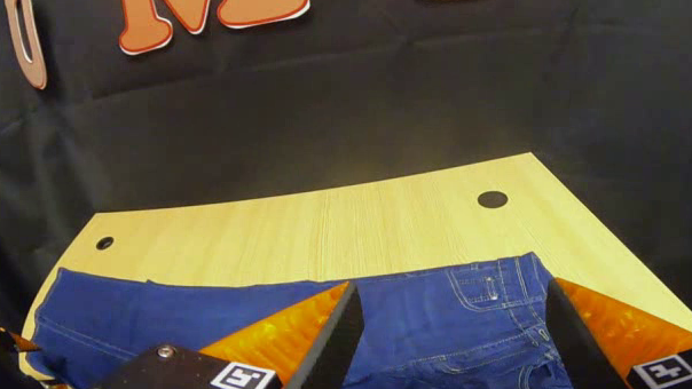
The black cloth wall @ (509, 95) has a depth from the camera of 0.58 m.
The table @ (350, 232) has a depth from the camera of 0.59 m.
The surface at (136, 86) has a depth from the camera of 0.55 m.
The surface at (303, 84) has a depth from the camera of 0.56 m.
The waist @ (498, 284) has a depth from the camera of 0.41 m.
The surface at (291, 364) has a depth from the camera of 0.10 m.
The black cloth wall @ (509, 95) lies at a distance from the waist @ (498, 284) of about 0.38 m.
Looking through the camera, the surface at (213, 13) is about 0.48 m away.
